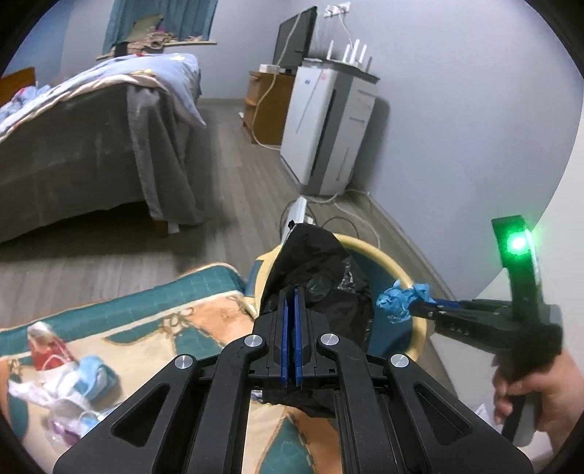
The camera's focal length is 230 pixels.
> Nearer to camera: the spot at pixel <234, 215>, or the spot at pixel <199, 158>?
spot at pixel <234, 215>
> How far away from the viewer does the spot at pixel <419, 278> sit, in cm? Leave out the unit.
71.9
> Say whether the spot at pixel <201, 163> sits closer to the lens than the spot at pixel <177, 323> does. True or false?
False.
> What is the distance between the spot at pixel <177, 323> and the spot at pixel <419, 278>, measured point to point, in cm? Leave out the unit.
77.3
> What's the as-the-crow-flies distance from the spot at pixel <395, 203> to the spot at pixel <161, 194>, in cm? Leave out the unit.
82.3
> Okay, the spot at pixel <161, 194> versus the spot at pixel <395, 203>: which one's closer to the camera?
spot at pixel <161, 194>
